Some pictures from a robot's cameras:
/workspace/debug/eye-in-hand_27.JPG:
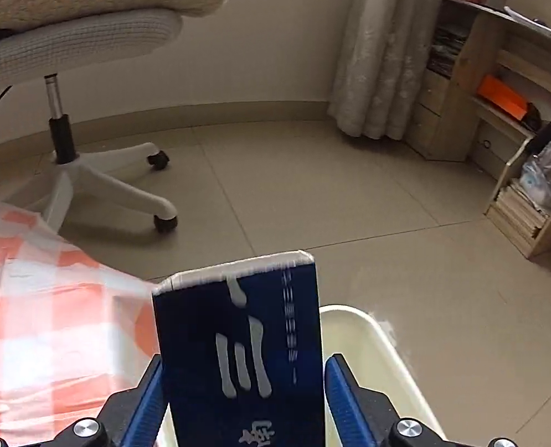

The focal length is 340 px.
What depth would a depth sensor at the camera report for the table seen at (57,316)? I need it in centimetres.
27.8 cm.

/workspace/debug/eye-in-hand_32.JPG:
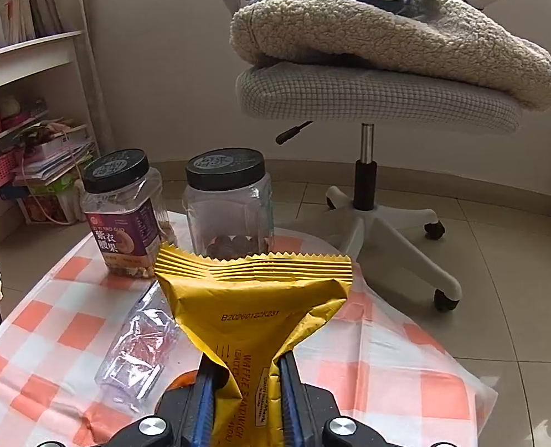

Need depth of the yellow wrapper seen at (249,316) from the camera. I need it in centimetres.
10.6 cm.

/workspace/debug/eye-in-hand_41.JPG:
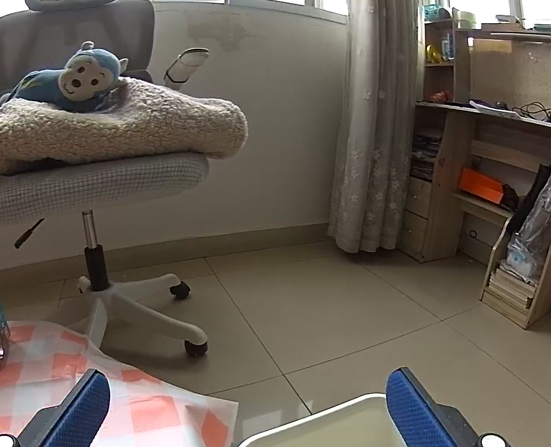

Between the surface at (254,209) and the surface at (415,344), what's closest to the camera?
The surface at (415,344).

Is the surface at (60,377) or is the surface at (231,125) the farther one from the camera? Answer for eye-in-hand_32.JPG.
The surface at (231,125).

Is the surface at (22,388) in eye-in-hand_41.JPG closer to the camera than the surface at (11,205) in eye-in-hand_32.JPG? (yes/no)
Yes.

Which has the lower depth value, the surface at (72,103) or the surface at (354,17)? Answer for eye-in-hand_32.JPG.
The surface at (354,17).

